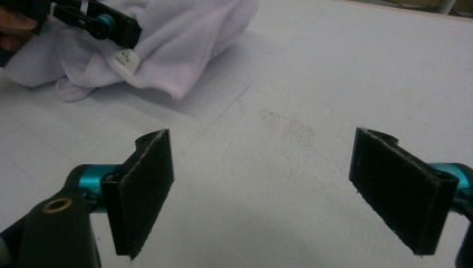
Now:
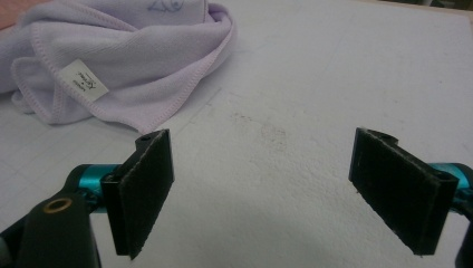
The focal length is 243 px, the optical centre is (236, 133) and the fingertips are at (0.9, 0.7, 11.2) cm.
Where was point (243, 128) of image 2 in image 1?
[272, 124]
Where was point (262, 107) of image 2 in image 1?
[290, 105]
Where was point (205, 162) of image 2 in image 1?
[237, 153]
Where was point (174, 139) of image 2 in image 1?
[206, 131]
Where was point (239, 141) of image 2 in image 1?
[268, 135]
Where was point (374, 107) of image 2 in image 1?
[398, 110]
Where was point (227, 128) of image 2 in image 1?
[256, 123]
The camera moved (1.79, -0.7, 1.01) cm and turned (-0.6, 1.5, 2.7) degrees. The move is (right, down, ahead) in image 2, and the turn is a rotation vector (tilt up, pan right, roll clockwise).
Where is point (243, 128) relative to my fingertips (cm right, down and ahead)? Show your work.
Same point in image 1: (272, 124)
Lens distortion: small
Corrected for the turn = (272, 124) rotated by (0.6, -1.5, -2.7) degrees = (265, 120)
Disparity in x = 265 - 243 = 22 px
Pixels from centre = 265 - 236 = 29 px
Depth = (focal length * move right - pixels from centre * move ahead) / disparity = (243 * 1.79 - 29 * 1.01) / 22 = (434.97 - 29.29) / 22 = 405.68 / 22 = 18.4 cm
Right of the camera = (x - centre x) * depth / focal length = (243 - 236) * 18.4 / 243 = 0.5 cm
Down from the camera = (y - centre y) * depth / focal length = (128 - 133) * 18.4 / 243 = -0.4 cm
From the fingertips = (right, down, depth) - fingertips = (0.5, -0.4, 18.4) - (0.9, 0.7, 11.2) = (-0.4, -1.1, 7.2) cm
Is that point where the fingertips would close? no
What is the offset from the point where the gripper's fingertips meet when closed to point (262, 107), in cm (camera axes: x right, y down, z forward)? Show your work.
Same point in image 1: (290, 105)
Lens distortion: small
Corrected for the turn = (290, 105) rotated by (0.6, -1.5, -2.7) degrees = (282, 100)
Disparity in x = 282 - 262 = 20 px
Pixels from centre = 282 - 236 = 46 px
Depth = (focal length * move right - pixels from centre * move ahead) / disparity = (243 * 1.79 - 46 * 1.01) / 20 = (434.97 - 46.46) / 20 = 388.51 / 20 = 19.4 cm
Right of the camera = (x - centre x) * depth / focal length = (262 - 236) * 19.4 / 243 = 2.1 cm
Down from the camera = (y - centre y) * depth / focal length = (107 - 133) * 19.4 / 243 = -2.1 cm
From the fingertips = (right, down, depth) - fingertips = (2.1, -2.1, 19.4) - (0.9, 0.7, 11.2) = (1.2, -2.8, 8.2) cm
Is that point where the fingertips would close? no
